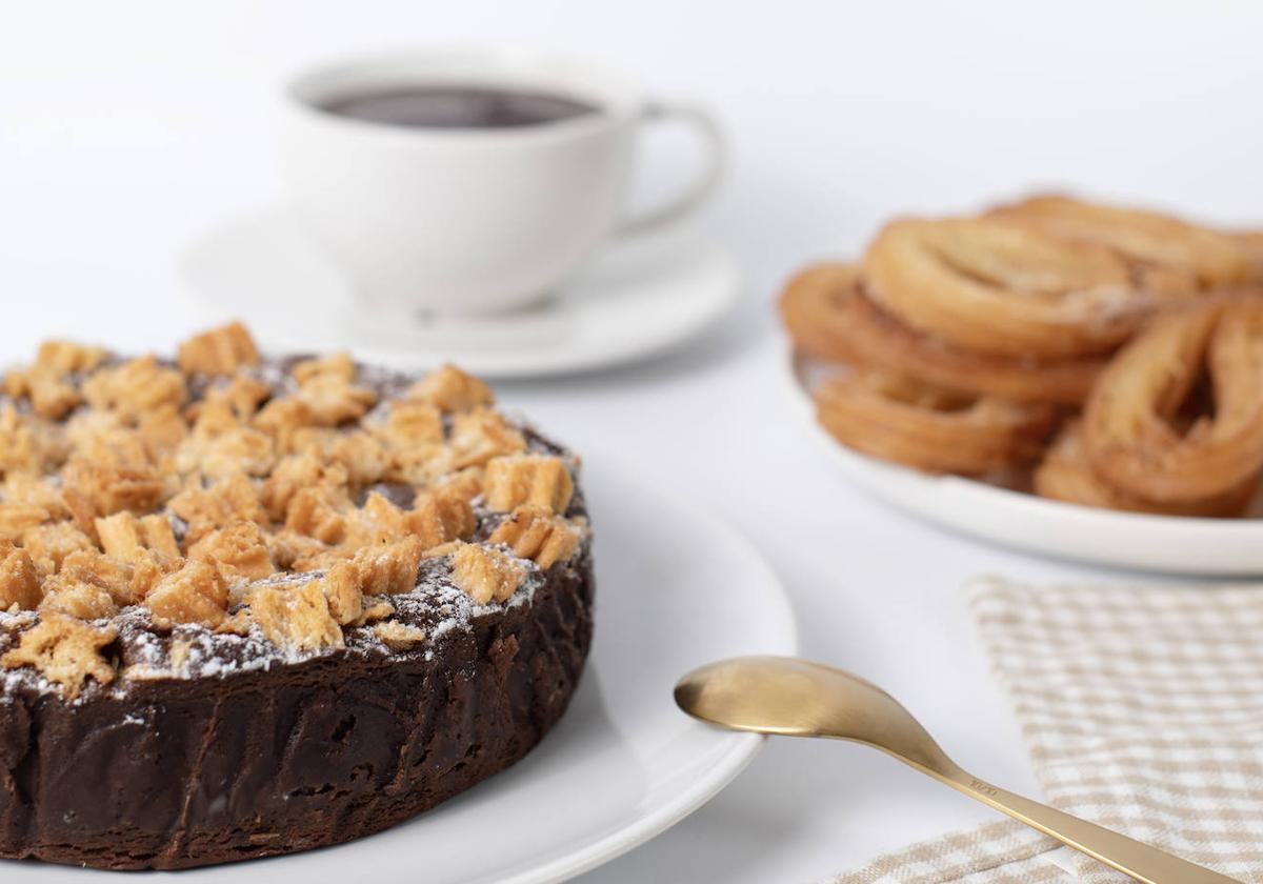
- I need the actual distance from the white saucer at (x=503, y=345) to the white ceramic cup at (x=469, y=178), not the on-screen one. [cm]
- ~4 centimetres
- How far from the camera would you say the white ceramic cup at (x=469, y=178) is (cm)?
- It's roughly 61 centimetres from the lens.
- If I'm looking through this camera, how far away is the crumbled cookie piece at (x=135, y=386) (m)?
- I'd estimate 0.50 metres.
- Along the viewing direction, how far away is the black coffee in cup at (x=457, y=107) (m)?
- That's 0.64 metres.
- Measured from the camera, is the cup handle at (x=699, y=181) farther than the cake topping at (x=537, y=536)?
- yes
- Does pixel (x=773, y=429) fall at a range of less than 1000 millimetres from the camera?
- yes
